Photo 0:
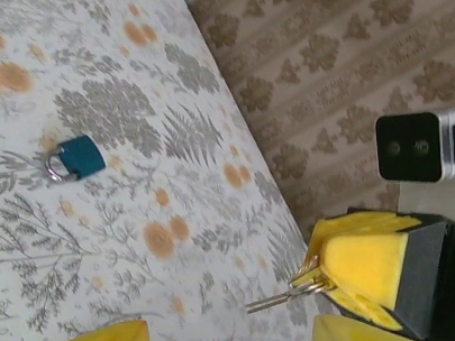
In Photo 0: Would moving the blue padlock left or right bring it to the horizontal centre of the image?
Right
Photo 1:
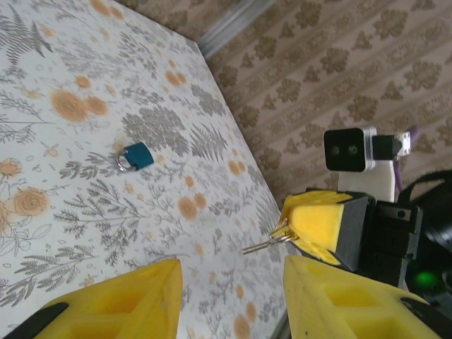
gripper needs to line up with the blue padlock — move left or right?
Left
